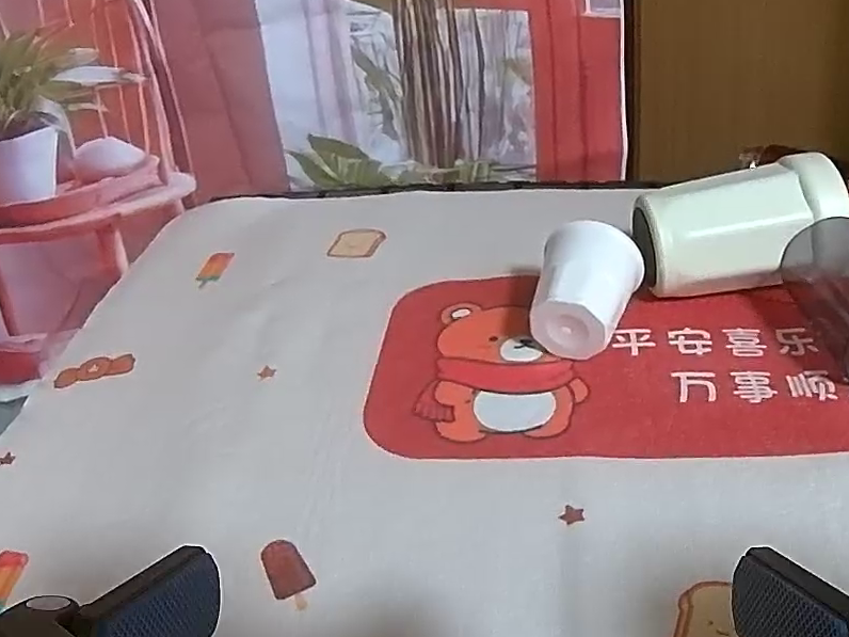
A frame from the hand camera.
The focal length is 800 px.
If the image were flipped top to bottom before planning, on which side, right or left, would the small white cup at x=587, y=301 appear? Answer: right
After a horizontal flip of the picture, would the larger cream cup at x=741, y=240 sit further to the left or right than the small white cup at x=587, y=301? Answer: left
